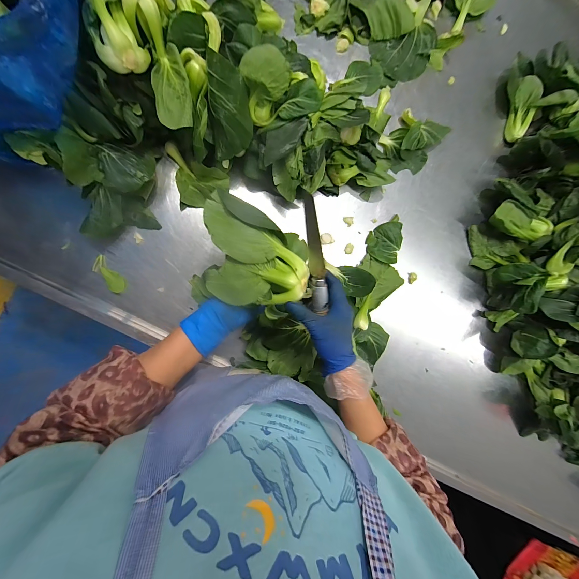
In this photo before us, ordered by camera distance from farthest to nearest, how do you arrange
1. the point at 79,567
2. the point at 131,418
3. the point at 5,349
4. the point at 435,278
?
the point at 5,349, the point at 435,278, the point at 131,418, the point at 79,567

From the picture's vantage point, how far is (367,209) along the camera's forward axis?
511 millimetres

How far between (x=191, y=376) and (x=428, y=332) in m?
0.47

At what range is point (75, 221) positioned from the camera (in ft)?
1.45

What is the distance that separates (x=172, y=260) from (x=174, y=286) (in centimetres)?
4.8

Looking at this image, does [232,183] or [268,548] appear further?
[232,183]

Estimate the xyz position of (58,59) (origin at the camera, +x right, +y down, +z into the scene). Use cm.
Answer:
(-25.4, -25.4, 27.8)

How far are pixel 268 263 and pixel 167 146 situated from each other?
31.6 cm

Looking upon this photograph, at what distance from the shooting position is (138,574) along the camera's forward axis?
0.14 meters

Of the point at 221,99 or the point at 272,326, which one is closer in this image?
the point at 221,99

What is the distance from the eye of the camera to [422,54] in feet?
1.64

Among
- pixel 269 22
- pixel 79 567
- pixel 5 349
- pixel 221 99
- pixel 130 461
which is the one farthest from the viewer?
pixel 5 349

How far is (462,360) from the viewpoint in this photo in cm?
54.4

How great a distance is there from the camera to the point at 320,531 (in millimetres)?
182

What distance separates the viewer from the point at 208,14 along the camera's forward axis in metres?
0.33

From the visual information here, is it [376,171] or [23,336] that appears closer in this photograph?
[376,171]

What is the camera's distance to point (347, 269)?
498 millimetres

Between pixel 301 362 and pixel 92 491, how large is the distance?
0.30 m

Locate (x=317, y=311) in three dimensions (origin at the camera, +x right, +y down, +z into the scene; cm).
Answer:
(3.9, 3.1, 34.8)

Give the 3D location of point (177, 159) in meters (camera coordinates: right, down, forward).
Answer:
(-0.203, -0.236, 0.458)

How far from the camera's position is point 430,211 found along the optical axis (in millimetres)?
530

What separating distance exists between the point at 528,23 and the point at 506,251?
0.48 meters

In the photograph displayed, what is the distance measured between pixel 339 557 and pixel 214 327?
0.852ft
